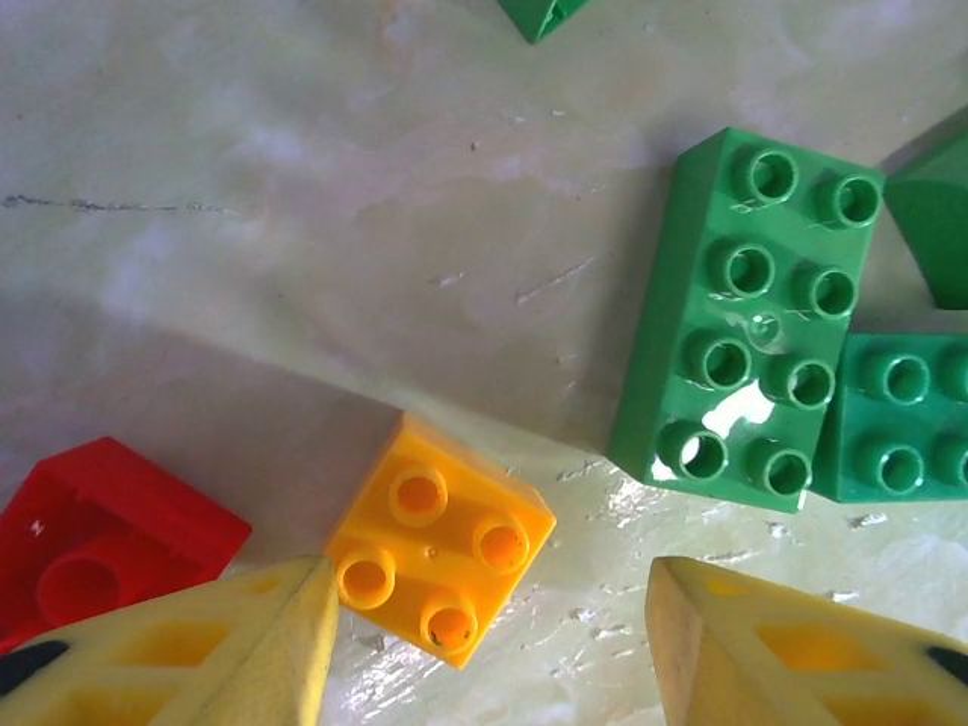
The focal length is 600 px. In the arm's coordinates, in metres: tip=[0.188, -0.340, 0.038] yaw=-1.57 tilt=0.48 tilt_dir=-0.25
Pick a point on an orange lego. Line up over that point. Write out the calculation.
Orange lego: at (434, 543)
Where the gripper would land: (486, 535)
Error right in the picture ~ -0.009 m
Error up in the picture ~ -0.001 m
Picture right, in the arm's axes = (cos(yaw), sin(yaw)) = (cos(-1.57), sin(-1.57)) = (0.001, -1.000)
Picture up, in the arm's axes = (-sin(yaw), cos(yaw)) = (1.000, 0.001)
Move = error right * picture right + error up * picture up = -0.009 * (0.001, -1.000) + (-0.001) * (1.000, 0.001) = (-0.001, 0.009) m
Goal = tip + move = (0.188, -0.340) + (-0.001, 0.009) = (0.187, -0.331) m
Length of the move = sqrt((-0.001)**2 + 0.009**2) = 0.009 m
Lined up before moving (within 0.02 m)? 0.009 < 0.02, so yes
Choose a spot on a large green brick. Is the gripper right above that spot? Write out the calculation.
Large green brick: at (758, 265)
Where the gripper would land: (486, 535)
Error right in the picture ~ 0.046 m
Error up in the picture ~ 0.046 m
Picture right, in the arm's axes = (cos(yaw), sin(yaw)) = (cos(-1.57), sin(-1.57)) = (0.001, -1.000)
Picture up, in the arm's axes = (-sin(yaw), cos(yaw)) = (1.000, 0.001)
Move = error right * picture right + error up * picture up = 0.046 * (0.001, -1.000) + 0.046 * (1.000, 0.001) = (0.046, -0.046) m
Goal = tip + move = (0.188, -0.340) + (0.046, -0.046) = (0.234, -0.386) m
Length of the move = sqrt(0.046**2 + (-0.046)**2) = 0.065 m
Lined up (within 0.02 m)? 0.065 >= 0.02, so no
